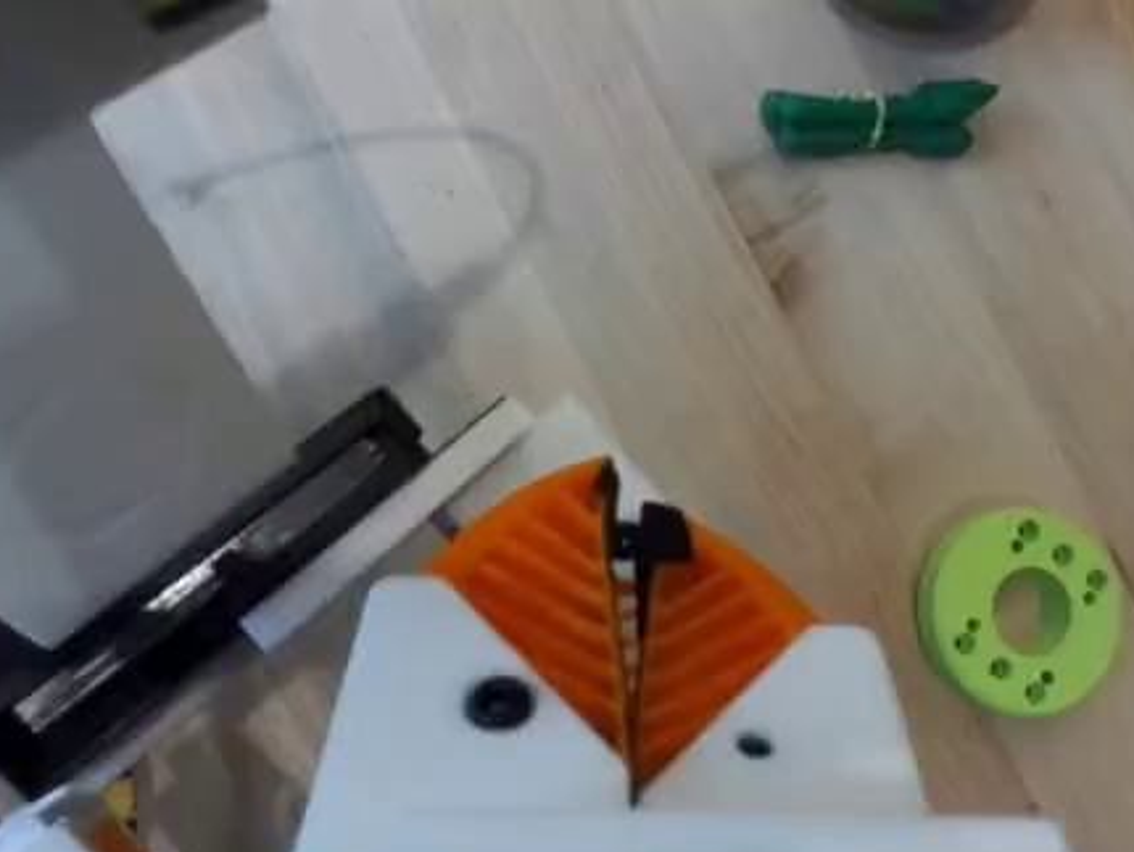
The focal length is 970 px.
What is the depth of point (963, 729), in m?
0.42
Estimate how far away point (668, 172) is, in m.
0.42
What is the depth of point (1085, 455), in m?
0.44
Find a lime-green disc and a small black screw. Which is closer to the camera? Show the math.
Lime-green disc: pixel (1014, 542), depth ≈ 41.5 cm
Small black screw: pixel (499, 700), depth ≈ 14.0 cm
Compare the depths: 14.0 < 41.5
Answer: small black screw
